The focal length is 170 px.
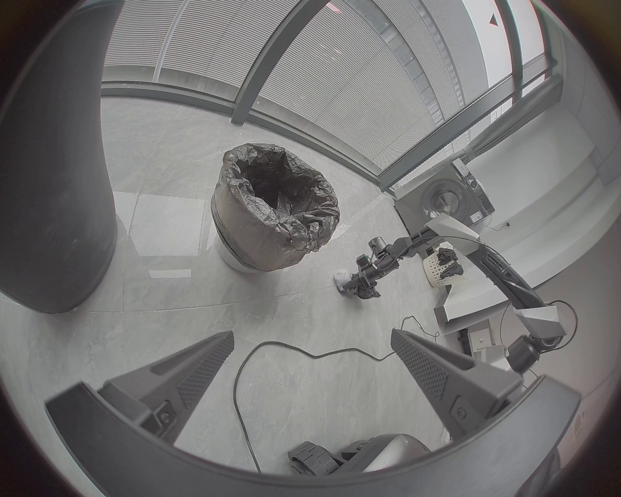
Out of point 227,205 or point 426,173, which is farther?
point 426,173

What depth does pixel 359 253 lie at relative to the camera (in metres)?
0.78

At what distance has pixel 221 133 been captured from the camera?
0.58m

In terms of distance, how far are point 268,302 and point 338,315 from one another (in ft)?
0.83

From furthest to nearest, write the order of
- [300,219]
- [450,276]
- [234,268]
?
1. [450,276]
2. [234,268]
3. [300,219]

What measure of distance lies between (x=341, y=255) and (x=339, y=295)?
7.05 inches

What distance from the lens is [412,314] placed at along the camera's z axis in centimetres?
86.2

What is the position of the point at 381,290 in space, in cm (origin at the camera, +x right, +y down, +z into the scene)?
(34.5, 19.7, 76.5)

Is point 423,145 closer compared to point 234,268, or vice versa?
point 234,268

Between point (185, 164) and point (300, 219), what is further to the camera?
point (185, 164)

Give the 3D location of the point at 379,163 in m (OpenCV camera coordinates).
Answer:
(0.647, -0.806, 1.386)

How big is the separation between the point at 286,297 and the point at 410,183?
1766 mm

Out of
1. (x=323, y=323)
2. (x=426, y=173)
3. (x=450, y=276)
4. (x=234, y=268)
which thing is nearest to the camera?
(x=234, y=268)

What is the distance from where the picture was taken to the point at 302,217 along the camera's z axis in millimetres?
311

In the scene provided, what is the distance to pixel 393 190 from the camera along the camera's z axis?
1656 millimetres

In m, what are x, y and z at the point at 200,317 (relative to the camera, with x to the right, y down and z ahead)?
(-0.237, 0.148, 0.308)

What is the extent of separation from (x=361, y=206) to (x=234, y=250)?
0.95 metres

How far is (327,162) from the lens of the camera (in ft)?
3.44

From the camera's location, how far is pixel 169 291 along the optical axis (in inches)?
11.42

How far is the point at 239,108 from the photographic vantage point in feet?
2.00

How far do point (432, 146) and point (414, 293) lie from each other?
1259mm

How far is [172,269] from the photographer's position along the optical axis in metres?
0.31

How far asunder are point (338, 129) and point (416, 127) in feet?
2.30
